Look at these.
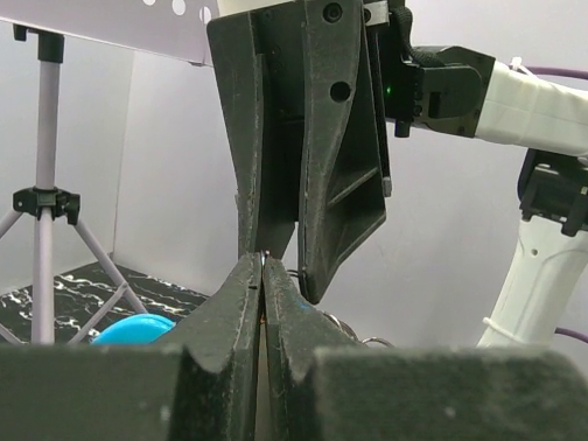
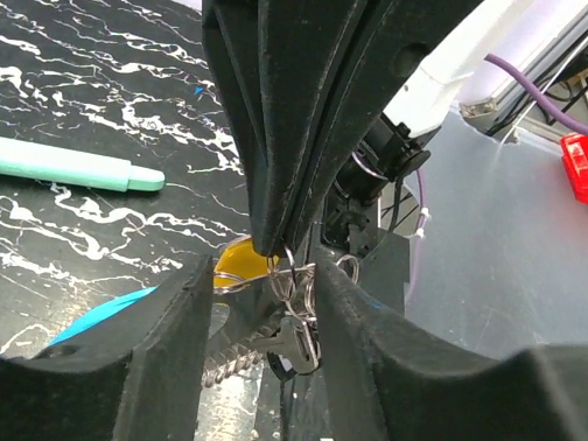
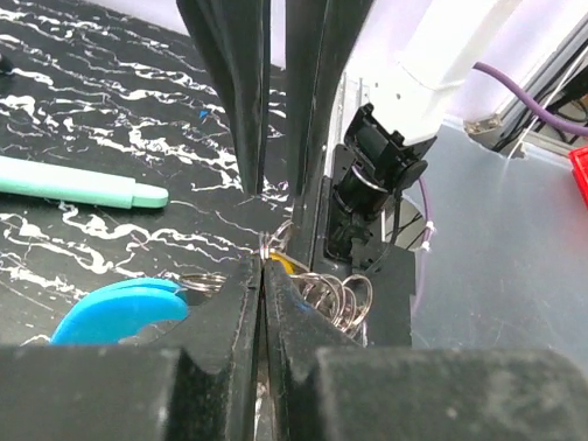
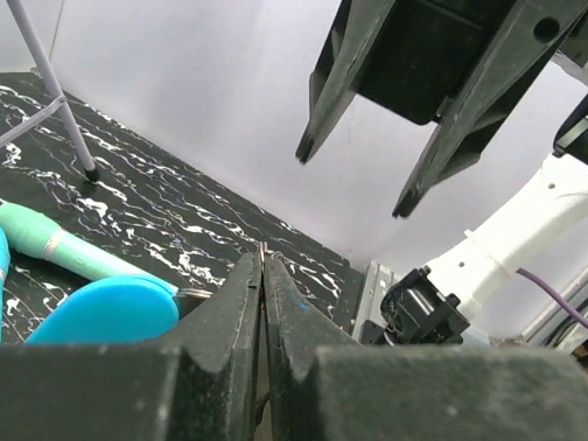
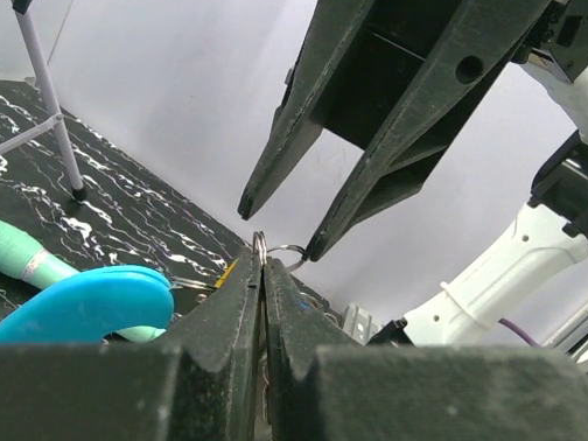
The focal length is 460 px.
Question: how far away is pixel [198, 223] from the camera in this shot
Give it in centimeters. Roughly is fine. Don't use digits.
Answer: Seventy-seven centimetres.

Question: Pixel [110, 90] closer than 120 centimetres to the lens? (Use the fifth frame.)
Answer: Yes.

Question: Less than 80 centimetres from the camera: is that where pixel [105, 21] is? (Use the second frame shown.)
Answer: Yes.

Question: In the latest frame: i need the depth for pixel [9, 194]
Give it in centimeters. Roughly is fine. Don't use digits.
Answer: Fifty-four centimetres.

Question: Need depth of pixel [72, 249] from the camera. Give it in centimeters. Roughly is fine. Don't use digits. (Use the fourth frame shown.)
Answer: Forty-six centimetres.

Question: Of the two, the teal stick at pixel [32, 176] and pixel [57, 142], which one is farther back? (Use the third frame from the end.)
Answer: Pixel [57, 142].

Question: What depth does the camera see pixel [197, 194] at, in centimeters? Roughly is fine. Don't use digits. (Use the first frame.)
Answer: Ninety-four centimetres.

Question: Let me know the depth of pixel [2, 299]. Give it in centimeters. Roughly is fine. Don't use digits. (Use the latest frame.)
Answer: Forty-two centimetres.

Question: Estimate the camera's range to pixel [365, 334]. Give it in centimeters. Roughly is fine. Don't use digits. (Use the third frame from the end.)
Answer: Forty-eight centimetres.

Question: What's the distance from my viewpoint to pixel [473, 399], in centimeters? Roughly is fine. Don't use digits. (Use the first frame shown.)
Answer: Three centimetres.

